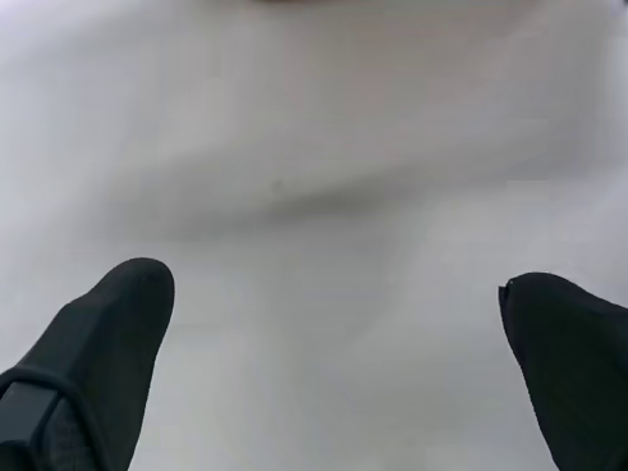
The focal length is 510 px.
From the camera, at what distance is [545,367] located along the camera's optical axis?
85 millimetres

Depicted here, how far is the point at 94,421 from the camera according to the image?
0.062m

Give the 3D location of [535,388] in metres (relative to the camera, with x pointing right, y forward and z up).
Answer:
(0.040, 0.090, -0.028)

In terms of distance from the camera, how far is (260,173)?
0.161 meters

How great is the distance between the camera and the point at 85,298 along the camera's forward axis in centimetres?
7.8

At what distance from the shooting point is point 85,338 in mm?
65

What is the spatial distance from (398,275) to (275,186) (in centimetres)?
4.8

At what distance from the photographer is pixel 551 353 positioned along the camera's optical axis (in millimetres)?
83

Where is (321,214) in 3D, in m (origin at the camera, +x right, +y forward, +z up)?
(0.002, 0.155, 0.006)

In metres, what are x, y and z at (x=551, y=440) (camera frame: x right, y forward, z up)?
(0.040, 0.083, -0.035)

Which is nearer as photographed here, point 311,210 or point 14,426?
point 14,426

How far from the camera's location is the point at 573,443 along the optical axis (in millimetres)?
75

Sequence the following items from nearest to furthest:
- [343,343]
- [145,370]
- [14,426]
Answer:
[14,426] < [145,370] < [343,343]

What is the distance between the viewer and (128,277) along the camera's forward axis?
8.6cm

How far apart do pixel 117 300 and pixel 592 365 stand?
7.1 cm

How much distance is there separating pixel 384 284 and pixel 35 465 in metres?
0.102

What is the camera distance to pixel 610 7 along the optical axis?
0.667 ft

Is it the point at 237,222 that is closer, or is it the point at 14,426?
the point at 14,426

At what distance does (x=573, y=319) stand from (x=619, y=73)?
0.480ft

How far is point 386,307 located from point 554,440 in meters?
0.060

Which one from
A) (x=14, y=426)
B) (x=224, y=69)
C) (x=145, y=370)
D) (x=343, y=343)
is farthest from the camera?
(x=224, y=69)

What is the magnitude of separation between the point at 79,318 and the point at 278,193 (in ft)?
0.307
